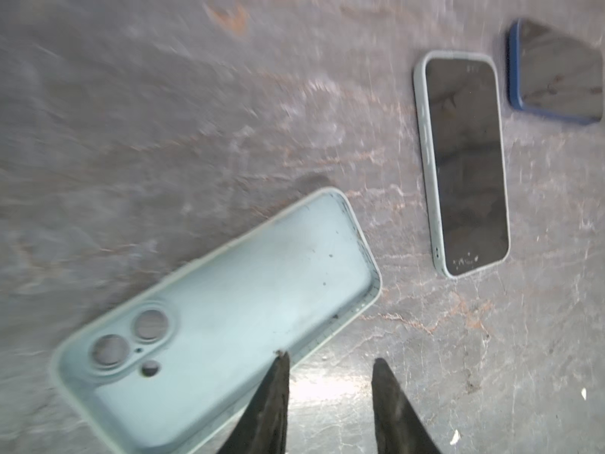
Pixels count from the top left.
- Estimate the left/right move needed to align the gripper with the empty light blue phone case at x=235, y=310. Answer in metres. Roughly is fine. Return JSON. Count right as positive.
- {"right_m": -0.05}
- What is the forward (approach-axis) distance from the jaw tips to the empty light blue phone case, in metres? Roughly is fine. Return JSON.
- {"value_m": 0.04}
